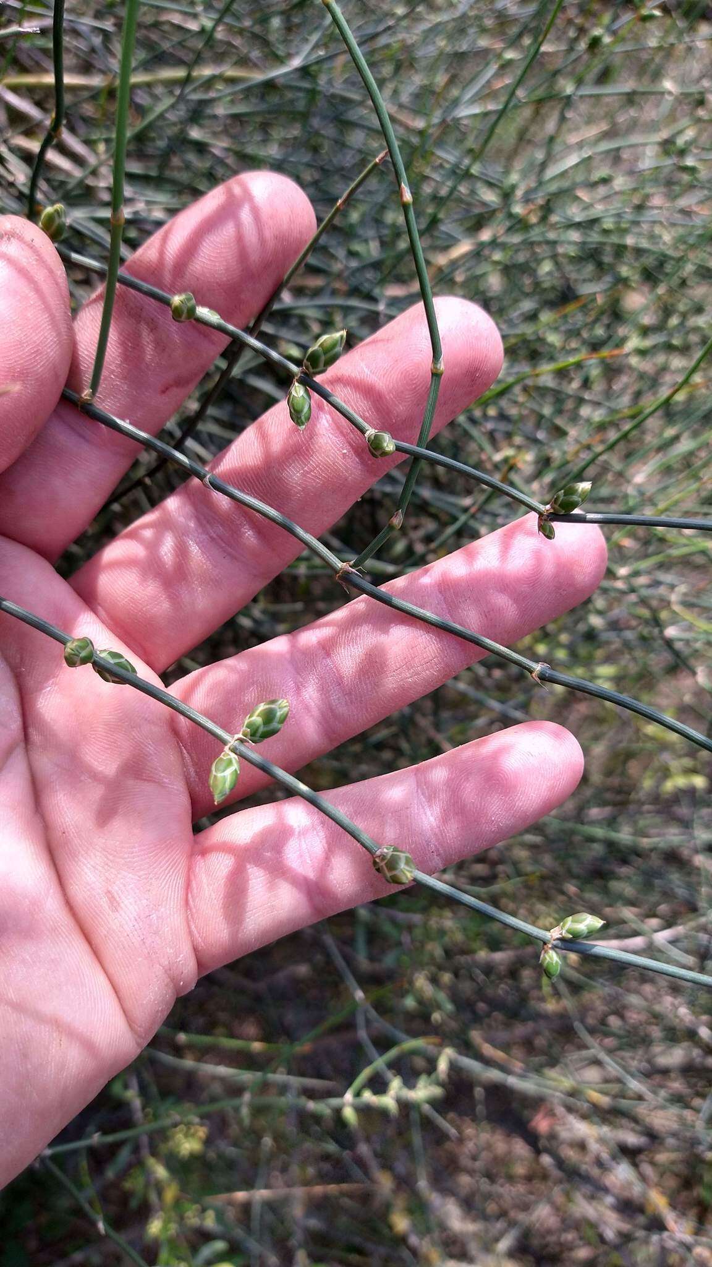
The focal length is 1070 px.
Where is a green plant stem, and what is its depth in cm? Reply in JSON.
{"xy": [256, 325], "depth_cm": 19.4}
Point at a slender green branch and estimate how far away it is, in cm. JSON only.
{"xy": [300, 377], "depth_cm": 17.1}
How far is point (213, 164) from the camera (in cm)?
24.2
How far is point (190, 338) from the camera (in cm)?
19.5
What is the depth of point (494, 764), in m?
0.197
